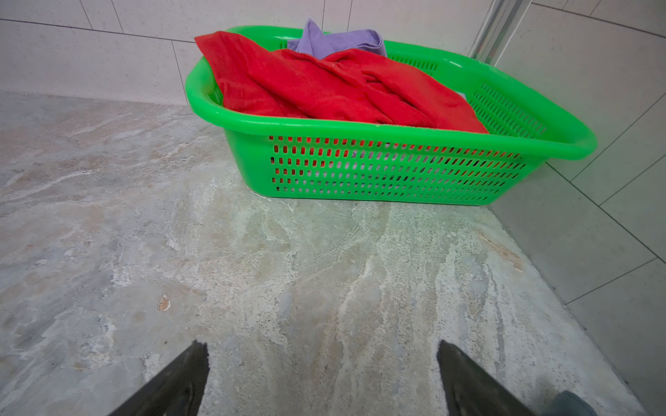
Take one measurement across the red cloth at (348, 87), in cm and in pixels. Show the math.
Physical span ≈ 28.8 cm
Edge pixels: (212, 69), (467, 103)
Span in the image = √((467 − 212)² + (103 − 69)²) = 257 px
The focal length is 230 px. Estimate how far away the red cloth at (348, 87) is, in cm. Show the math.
Distance from the camera = focal length × physical span ÷ span in the image = 230 × 28.8 ÷ 257 = 25.8 cm
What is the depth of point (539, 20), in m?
0.29
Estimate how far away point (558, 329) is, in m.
0.20
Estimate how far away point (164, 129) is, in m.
0.32
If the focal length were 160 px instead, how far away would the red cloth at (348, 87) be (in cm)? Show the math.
Distance from the camera = focal length × physical span ÷ span in the image = 160 × 28.8 ÷ 257 = 17.9 cm
